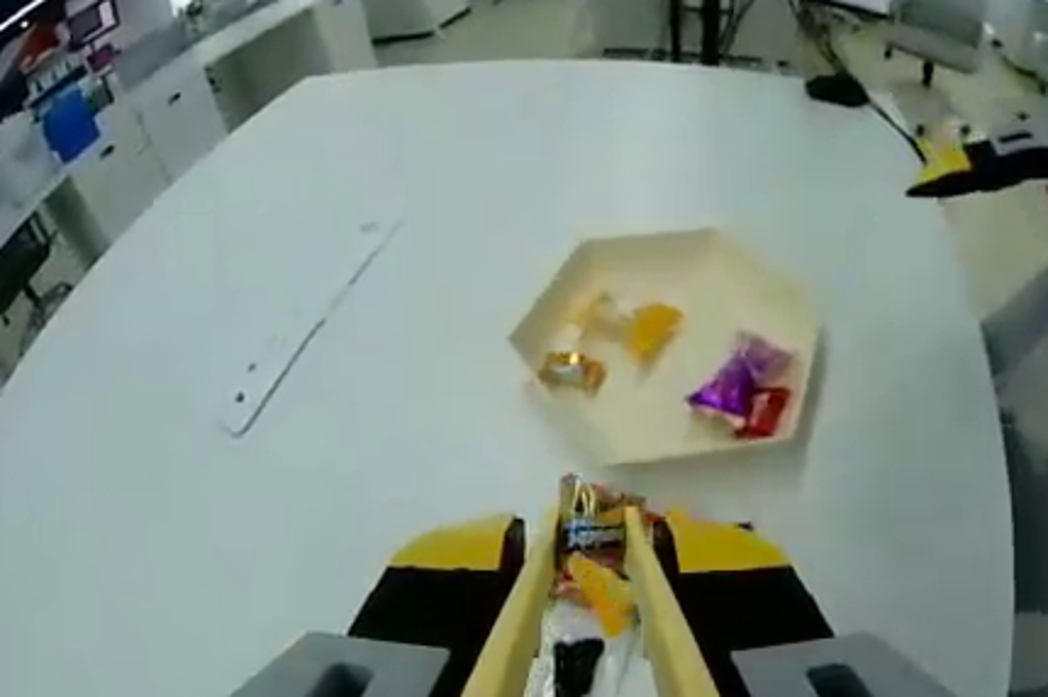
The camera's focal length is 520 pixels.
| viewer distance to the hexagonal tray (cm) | 33.1 |
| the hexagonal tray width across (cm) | 21.0 |
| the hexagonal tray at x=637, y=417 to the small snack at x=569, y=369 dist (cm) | 5.7 |
